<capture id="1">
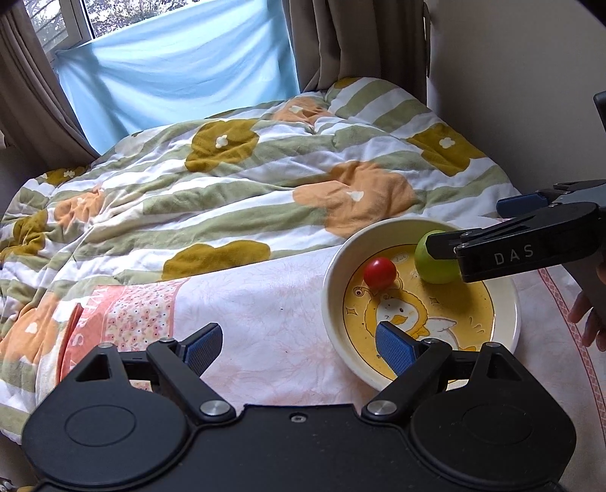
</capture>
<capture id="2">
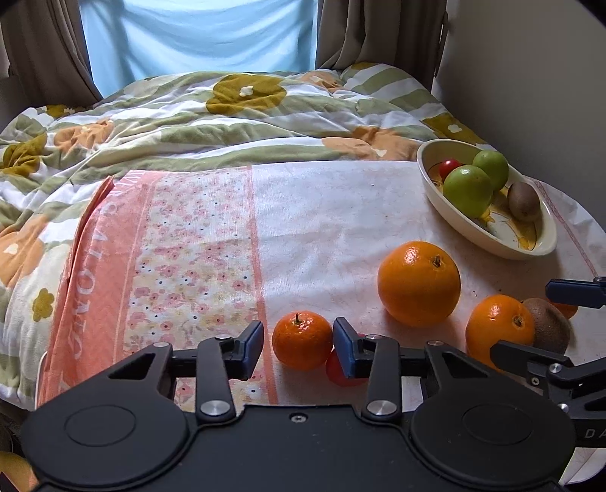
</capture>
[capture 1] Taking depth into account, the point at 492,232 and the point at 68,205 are 1.15 metres apart.
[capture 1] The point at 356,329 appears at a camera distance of 0.25 metres.
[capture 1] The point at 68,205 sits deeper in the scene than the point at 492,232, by 0.63 metres.
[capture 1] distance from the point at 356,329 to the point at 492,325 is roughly 0.14 metres
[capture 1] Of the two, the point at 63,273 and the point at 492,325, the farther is the point at 63,273.
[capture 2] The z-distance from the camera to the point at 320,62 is 1.07 metres.
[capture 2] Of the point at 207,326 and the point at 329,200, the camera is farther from the point at 329,200.
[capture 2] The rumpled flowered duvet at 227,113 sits 0.73 metres from the camera.
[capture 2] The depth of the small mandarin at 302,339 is 0.14 metres.
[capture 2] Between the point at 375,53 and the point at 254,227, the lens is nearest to the point at 254,227.
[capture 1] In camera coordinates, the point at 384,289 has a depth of 0.27 metres.
